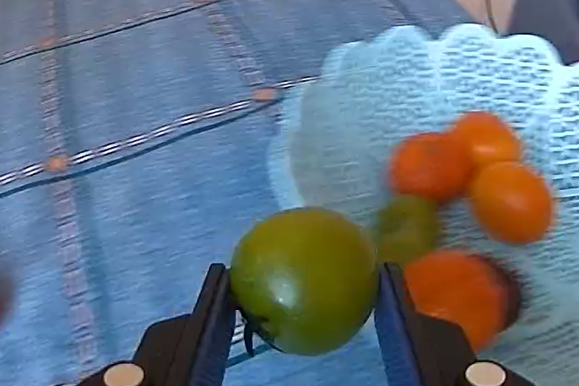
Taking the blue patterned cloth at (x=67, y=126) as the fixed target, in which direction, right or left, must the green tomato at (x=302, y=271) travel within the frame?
Left.
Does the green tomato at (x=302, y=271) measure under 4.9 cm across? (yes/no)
Yes.
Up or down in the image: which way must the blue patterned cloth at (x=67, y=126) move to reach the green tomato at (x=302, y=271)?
Down.
